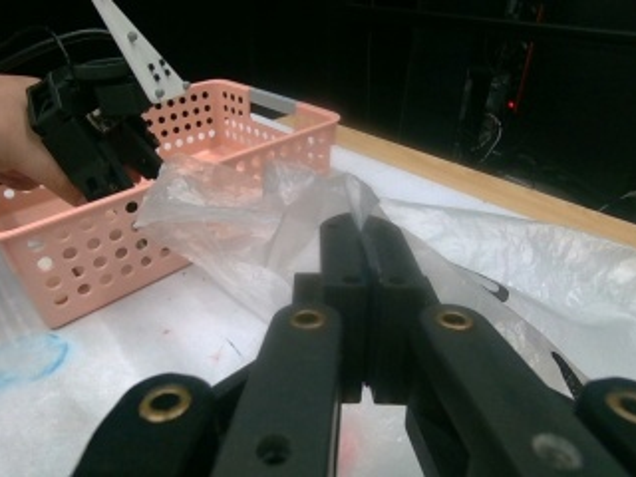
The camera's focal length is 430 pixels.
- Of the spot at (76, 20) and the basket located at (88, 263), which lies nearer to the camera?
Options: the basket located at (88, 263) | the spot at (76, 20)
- the basket located at (88, 263)
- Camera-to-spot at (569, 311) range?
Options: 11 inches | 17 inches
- 11 inches
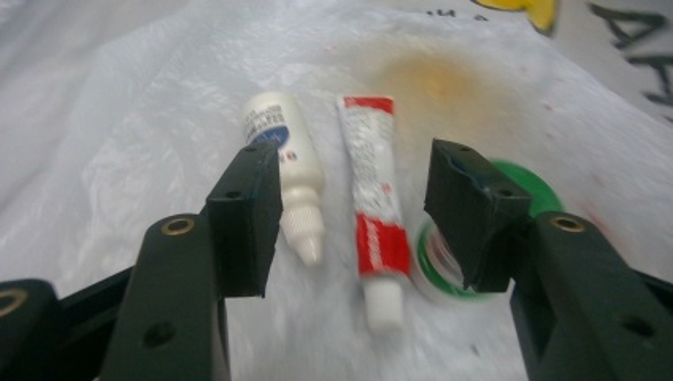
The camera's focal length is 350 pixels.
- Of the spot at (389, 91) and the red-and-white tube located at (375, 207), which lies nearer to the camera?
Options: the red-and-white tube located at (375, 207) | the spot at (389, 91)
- the red-and-white tube located at (375, 207)
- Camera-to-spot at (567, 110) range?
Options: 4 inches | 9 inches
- 9 inches
